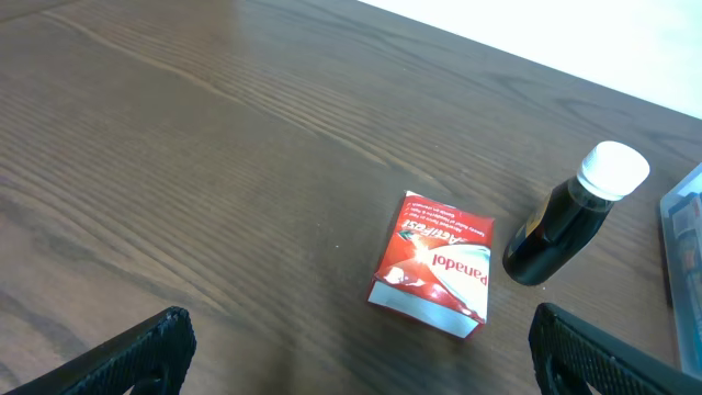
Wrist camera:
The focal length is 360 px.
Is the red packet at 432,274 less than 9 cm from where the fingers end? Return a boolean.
false
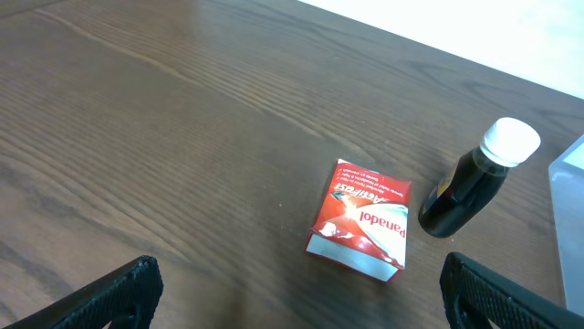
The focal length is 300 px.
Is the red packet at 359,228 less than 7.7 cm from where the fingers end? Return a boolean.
false
